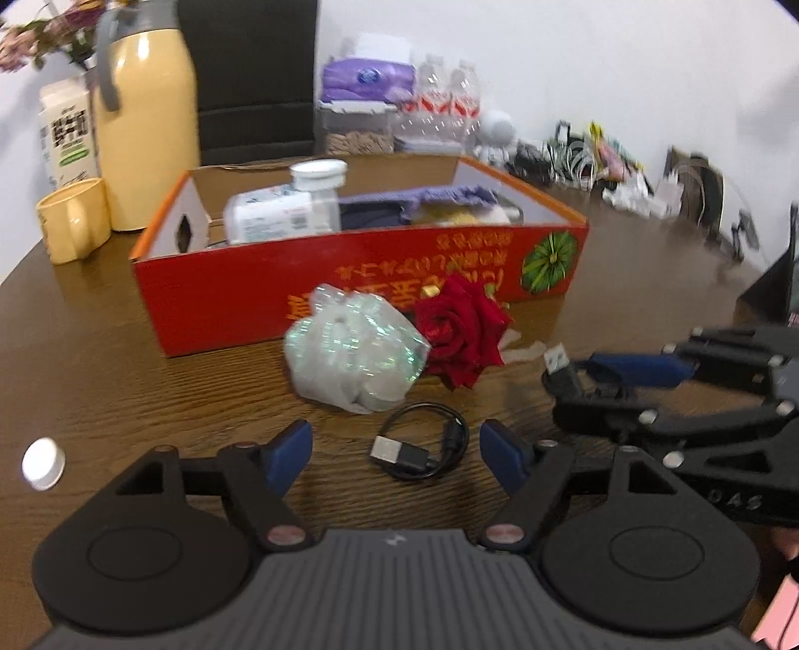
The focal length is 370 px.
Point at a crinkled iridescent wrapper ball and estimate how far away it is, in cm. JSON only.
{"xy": [350, 355], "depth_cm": 16.1}
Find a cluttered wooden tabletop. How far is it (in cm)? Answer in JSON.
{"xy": [100, 391], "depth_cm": 17.7}
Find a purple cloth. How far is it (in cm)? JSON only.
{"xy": [449, 197], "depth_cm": 26.3}
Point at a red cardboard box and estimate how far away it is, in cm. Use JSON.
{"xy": [350, 279], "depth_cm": 21.9}
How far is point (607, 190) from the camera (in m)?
0.66
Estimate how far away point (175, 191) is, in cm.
26.0
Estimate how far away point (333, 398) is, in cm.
17.0
